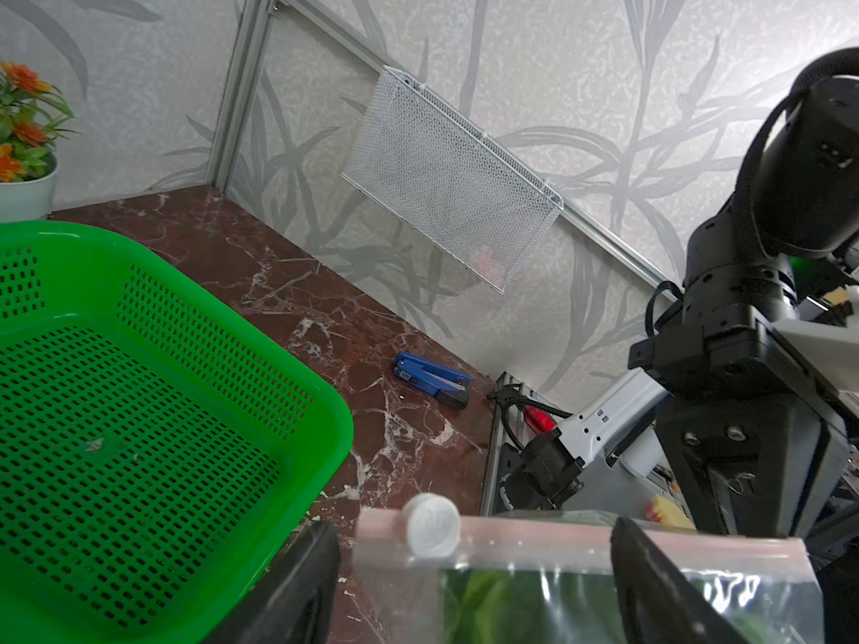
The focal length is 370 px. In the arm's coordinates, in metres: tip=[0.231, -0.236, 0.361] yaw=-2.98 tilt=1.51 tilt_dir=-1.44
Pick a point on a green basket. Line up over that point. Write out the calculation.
Green basket: pixel (152, 444)
Going straight down, the gripper lands at: (450, 562)
Gap right in the picture ≈ -0.181 m
Gap up in the picture ≈ 0.207 m
Picture right, in the arm's axes = (cos(yaw), sin(yaw)) = (cos(-2.98), sin(-2.98)) = (-0.987, -0.161)
Picture up, in the arm's axes = (-sin(yaw), cos(yaw)) = (0.161, -0.987)
Move = gap right * picture right + gap up * picture up = -0.181 * (-0.987, -0.161) + 0.207 * (0.161, -0.987) = (0.212, -0.175) m
Target = tip + move = (0.231, -0.236) + (0.212, -0.175) = (0.443, -0.411) m
Length of the move = sqrt(0.212^2 + (-0.175)^2) = 0.275 m
Lined up already (within 0.02 m)? 0.275 >= 0.02, so no
